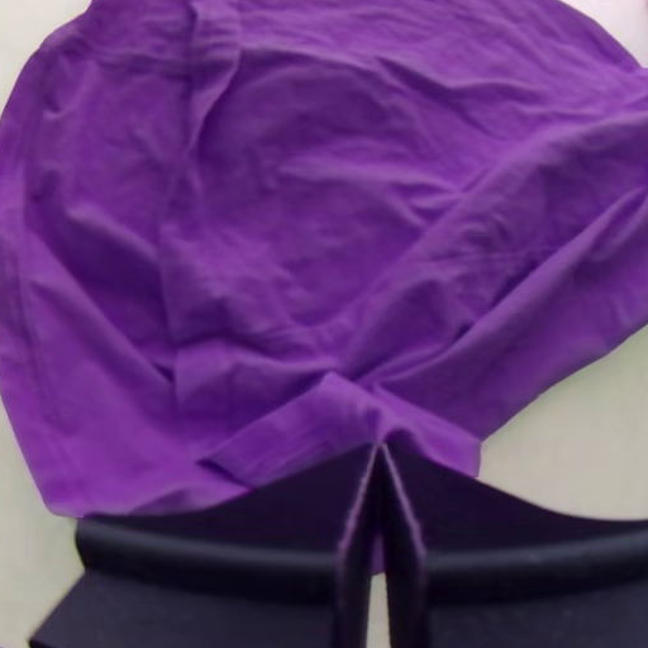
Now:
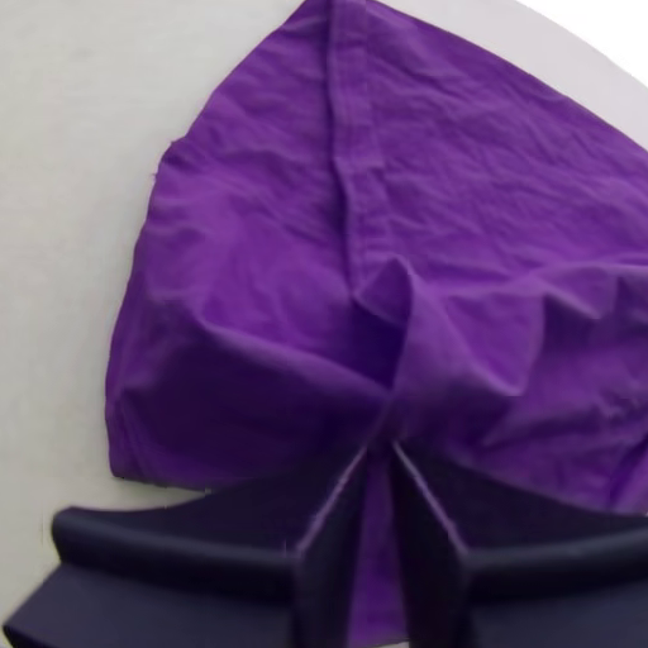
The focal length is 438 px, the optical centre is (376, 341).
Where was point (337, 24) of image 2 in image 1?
out of view
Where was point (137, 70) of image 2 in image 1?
out of view
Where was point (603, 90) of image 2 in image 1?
out of view
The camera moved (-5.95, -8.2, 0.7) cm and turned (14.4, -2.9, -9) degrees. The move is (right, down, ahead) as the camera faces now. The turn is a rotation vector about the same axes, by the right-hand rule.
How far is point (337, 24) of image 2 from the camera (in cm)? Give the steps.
Same point in image 1: out of view, so can't triangulate
Estimated depth ≈ 18.6 cm
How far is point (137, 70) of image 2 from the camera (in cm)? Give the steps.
Same point in image 1: out of view, so can't triangulate
Estimated depth ≈ 15.0 cm
